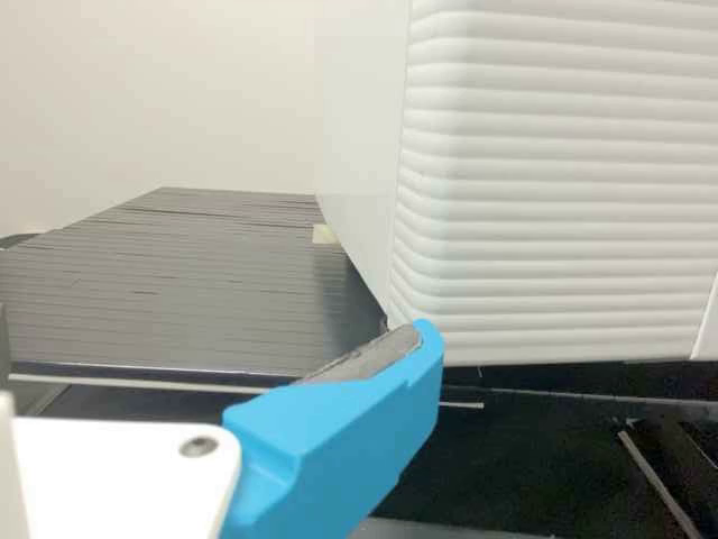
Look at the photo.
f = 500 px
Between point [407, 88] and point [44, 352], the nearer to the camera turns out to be point [407, 88].
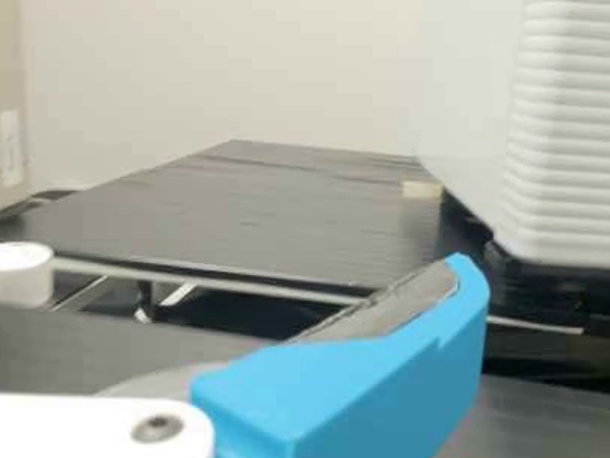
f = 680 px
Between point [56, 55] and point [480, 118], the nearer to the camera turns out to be point [480, 118].
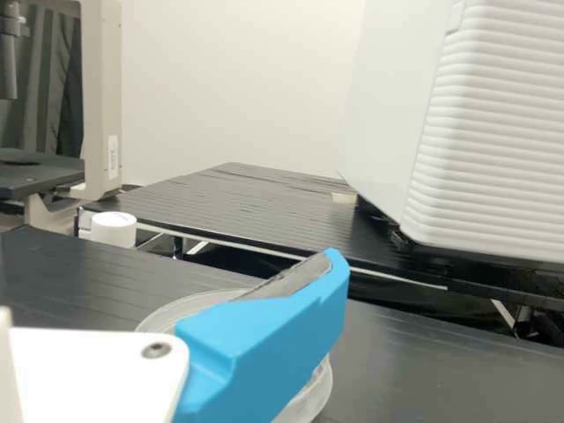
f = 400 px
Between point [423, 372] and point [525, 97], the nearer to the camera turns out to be point [423, 372].
